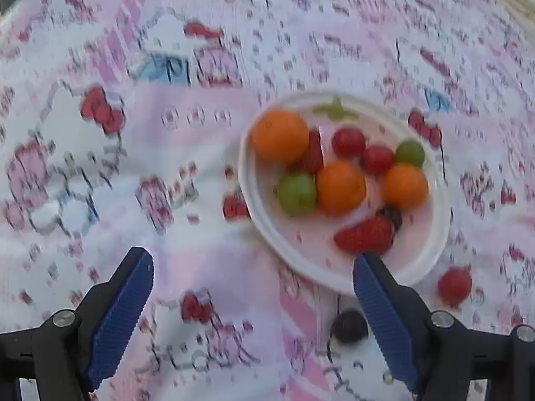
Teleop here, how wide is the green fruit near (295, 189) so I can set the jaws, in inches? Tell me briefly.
The green fruit near (295, 189) is roughly 1.2 in across.

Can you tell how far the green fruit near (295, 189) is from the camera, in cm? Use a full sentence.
The camera sees the green fruit near (295, 189) at a depth of 23.9 cm.

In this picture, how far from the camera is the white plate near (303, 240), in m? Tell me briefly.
The depth of the white plate near (303, 240) is 0.241 m.

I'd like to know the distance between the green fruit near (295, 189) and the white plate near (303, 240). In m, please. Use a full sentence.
A straight line from the green fruit near (295, 189) to the white plate near (303, 240) would be 0.041 m long.

